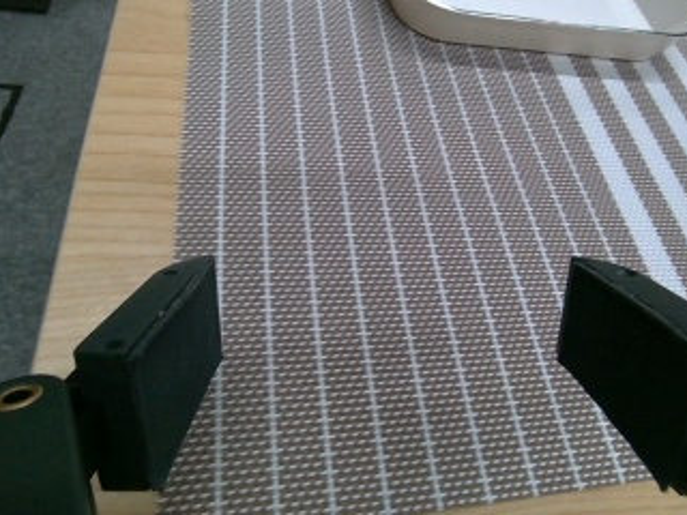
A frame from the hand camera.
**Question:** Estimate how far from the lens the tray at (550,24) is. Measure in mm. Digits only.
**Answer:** 187

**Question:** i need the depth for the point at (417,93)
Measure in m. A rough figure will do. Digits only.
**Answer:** 0.18

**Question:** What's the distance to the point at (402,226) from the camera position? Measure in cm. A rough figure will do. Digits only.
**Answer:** 15

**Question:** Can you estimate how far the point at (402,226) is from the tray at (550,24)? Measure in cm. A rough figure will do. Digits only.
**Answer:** 11

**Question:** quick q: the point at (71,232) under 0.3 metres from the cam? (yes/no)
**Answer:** yes

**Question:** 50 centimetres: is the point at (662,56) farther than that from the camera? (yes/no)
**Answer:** no

